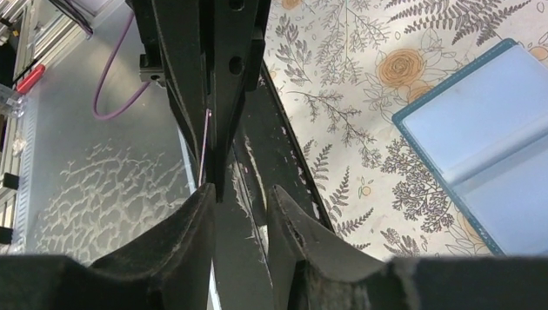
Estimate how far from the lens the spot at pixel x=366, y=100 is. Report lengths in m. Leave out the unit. 0.350
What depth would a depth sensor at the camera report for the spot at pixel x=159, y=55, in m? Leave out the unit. 0.224
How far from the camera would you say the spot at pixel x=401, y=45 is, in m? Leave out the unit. 0.351
